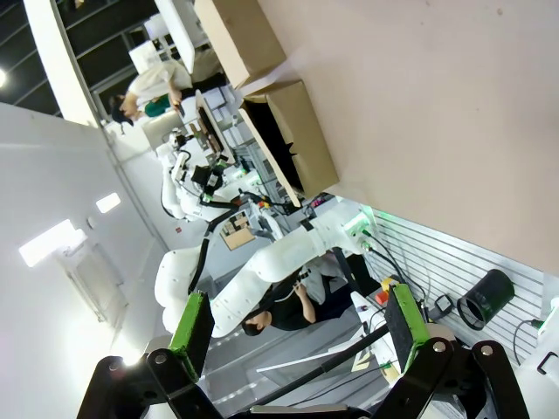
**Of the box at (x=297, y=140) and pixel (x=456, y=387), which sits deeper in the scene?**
the box at (x=297, y=140)

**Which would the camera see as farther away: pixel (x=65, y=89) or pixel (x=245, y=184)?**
pixel (x=65, y=89)

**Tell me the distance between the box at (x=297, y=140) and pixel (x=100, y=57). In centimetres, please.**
approx. 650 cm

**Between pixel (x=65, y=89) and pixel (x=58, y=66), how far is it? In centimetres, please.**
approx. 52 cm

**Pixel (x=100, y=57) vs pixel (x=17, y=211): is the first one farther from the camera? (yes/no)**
yes

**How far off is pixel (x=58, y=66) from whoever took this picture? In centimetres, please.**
approx. 459 cm

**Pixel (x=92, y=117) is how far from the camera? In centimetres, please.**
approx. 511 cm

